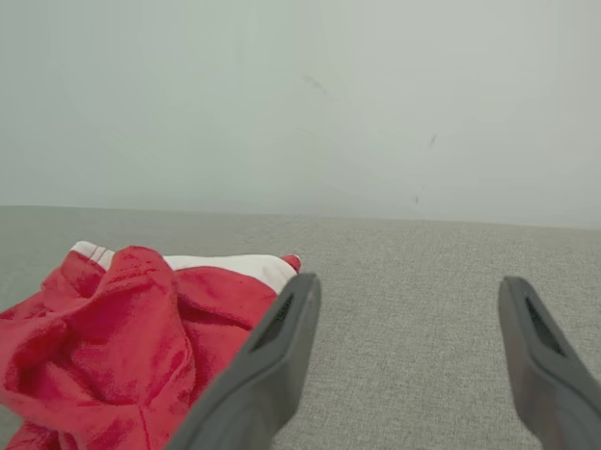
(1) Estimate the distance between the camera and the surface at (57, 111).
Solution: 88.2 centimeters
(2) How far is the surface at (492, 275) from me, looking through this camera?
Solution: 32.4 centimeters
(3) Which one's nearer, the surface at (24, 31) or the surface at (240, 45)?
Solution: the surface at (240, 45)
